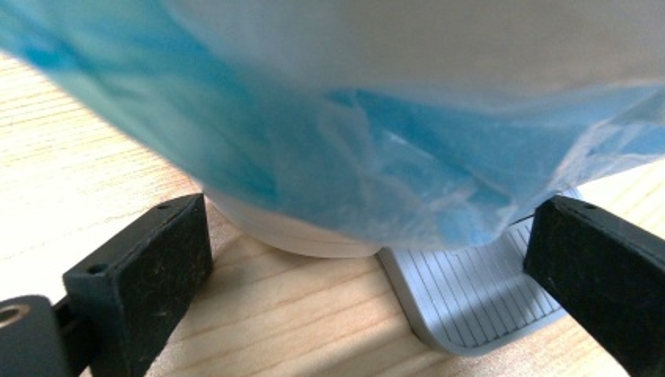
### Does the surface at (588, 310) lie farther from the camera than the surface at (130, 183)?
No.

### So how far away from us is the surface at (149, 181) in this picture in cm? Round it. Leave out the unit.
11

### Is the surface at (303, 248) more remote from the camera than the surface at (588, 269)?
Yes.

